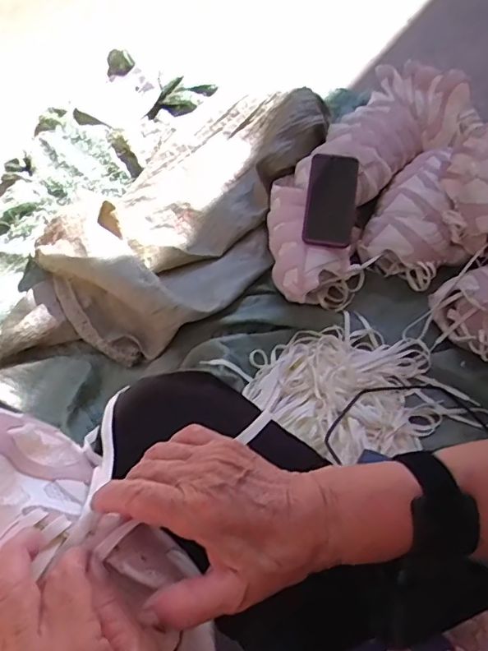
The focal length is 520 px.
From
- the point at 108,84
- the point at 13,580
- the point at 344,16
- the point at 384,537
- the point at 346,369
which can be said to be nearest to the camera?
the point at 13,580

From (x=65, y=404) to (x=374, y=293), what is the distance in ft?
1.883

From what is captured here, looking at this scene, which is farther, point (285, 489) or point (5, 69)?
point (5, 69)

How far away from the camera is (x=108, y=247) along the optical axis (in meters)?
0.869

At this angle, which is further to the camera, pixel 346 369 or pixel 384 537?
pixel 346 369

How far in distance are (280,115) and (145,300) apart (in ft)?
1.557

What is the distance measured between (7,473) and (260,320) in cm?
62.1

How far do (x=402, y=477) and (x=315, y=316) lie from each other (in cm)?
64.4

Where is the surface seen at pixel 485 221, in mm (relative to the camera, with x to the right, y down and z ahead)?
(396, -170, 854)

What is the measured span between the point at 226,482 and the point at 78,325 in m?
0.634

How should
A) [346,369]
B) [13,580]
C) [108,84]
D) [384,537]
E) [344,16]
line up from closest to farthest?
1. [13,580]
2. [384,537]
3. [346,369]
4. [108,84]
5. [344,16]

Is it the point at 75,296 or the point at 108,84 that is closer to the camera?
the point at 75,296

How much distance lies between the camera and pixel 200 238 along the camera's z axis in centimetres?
98.2

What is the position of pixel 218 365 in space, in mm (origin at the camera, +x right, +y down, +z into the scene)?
(-39, 62, 816)

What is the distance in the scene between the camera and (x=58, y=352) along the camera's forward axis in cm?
88.3

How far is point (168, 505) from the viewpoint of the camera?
0.269 meters

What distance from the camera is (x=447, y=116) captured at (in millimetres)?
1027

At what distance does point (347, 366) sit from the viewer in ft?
2.832

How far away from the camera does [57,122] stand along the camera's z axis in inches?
43.49

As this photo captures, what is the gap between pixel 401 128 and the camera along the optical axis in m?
1.021

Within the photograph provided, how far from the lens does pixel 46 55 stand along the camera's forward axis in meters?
1.229

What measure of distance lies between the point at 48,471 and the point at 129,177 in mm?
831

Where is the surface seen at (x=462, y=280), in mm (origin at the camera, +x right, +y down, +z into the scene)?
(371, -76, 888)
